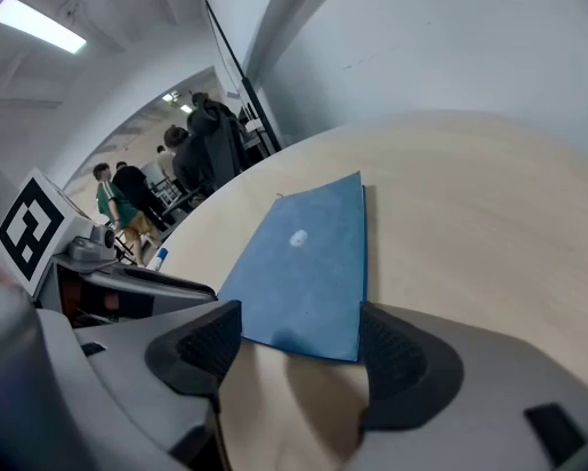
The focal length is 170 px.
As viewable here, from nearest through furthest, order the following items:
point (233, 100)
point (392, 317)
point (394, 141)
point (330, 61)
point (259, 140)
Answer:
point (392, 317) < point (394, 141) < point (330, 61) < point (259, 140) < point (233, 100)

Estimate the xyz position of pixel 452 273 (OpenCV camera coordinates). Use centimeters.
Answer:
(11.3, 3.0, 9.6)

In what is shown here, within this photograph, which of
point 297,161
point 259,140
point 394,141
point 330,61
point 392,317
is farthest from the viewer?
point 259,140

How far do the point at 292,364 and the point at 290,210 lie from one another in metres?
0.139

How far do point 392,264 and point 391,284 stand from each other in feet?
0.057

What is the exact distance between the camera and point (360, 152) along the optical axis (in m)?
0.319

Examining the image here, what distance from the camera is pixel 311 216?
157 mm

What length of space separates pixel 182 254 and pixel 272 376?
312 mm

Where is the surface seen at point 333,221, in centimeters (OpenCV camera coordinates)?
(3.4, -1.2, 14.3)

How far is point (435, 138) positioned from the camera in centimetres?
23.4

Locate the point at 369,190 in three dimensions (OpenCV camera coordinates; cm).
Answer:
(9.9, -5.8, 20.9)

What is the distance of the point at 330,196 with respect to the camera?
16.9 cm

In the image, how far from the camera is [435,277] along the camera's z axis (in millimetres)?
102

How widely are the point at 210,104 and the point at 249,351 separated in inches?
40.34

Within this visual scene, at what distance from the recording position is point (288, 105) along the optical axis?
56.65 inches

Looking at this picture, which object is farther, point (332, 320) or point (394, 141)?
point (394, 141)

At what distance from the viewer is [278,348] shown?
110 millimetres

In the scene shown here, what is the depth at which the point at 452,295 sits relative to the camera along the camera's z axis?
88 mm

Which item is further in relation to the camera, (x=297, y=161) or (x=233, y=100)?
(x=233, y=100)

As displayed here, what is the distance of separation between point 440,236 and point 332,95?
1.100m

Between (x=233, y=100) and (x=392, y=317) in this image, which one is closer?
(x=392, y=317)

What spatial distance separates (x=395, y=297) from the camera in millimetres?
106

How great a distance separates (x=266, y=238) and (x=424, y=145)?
306mm
